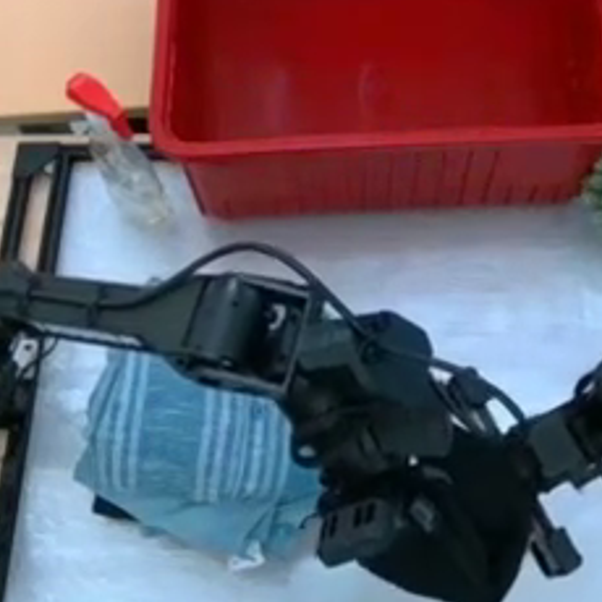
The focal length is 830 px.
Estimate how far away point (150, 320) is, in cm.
57.5
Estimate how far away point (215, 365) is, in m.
0.56
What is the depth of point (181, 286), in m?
0.58
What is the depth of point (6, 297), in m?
0.62
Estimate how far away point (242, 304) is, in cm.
56.4
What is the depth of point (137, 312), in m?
0.58
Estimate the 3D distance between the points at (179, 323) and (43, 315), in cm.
11.3
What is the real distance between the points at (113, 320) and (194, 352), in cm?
7.2
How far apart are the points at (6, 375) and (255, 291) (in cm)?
47.0
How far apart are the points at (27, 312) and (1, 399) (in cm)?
34.3
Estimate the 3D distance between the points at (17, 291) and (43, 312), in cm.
3.2
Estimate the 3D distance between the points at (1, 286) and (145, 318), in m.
0.13
